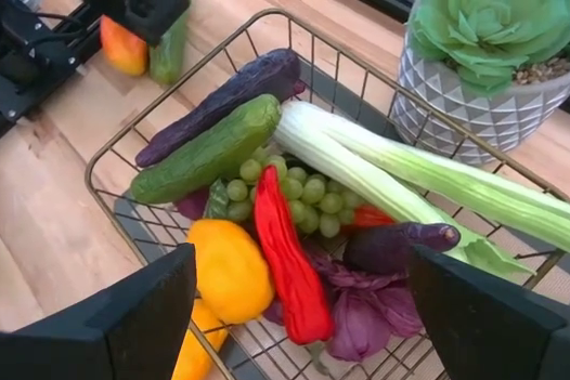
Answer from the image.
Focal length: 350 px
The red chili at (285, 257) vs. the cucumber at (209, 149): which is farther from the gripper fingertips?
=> the cucumber
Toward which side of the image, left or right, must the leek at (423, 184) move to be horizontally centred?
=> left
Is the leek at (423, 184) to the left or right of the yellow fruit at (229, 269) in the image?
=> right
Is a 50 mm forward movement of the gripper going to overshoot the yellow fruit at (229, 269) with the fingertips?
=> no
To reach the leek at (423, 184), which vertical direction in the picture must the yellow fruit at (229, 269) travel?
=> up
